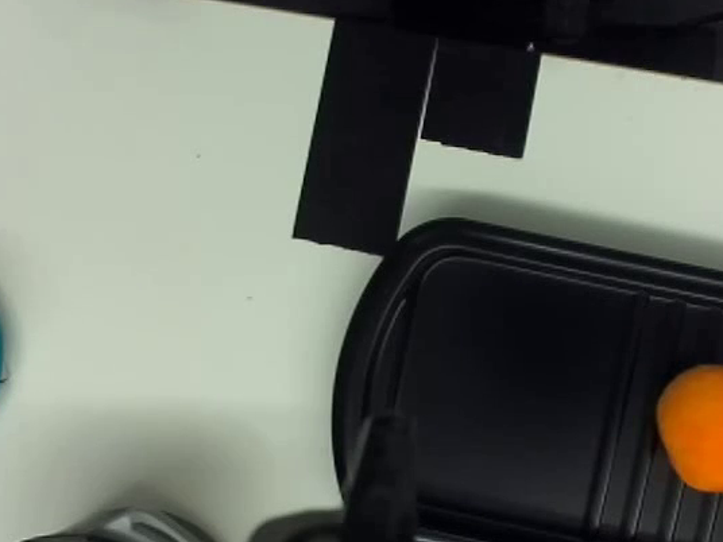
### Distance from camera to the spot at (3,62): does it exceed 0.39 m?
yep

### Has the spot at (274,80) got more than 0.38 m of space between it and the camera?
yep

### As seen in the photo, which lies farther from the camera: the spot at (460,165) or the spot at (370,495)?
spot at (460,165)

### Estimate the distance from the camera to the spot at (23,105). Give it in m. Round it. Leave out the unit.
0.53

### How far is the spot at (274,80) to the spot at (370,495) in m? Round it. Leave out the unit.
0.40

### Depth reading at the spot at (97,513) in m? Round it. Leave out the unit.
0.51

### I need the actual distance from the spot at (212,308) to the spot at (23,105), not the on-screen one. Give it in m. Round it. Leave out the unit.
0.14

